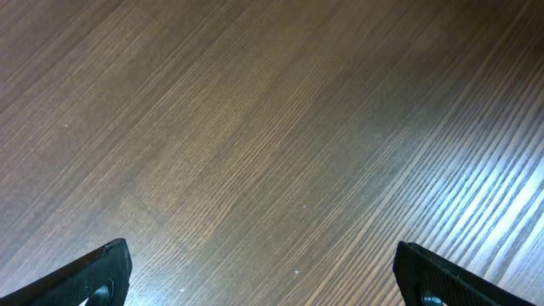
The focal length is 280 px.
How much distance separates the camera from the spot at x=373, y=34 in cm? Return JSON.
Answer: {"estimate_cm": 32.0}
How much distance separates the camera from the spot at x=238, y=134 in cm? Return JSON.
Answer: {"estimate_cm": 30.7}
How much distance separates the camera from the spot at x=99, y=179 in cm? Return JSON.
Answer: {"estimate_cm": 30.4}
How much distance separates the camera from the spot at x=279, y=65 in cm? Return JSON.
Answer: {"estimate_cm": 31.7}
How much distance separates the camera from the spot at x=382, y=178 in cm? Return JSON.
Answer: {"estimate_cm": 29.8}
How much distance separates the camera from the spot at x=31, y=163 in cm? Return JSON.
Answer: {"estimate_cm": 30.8}
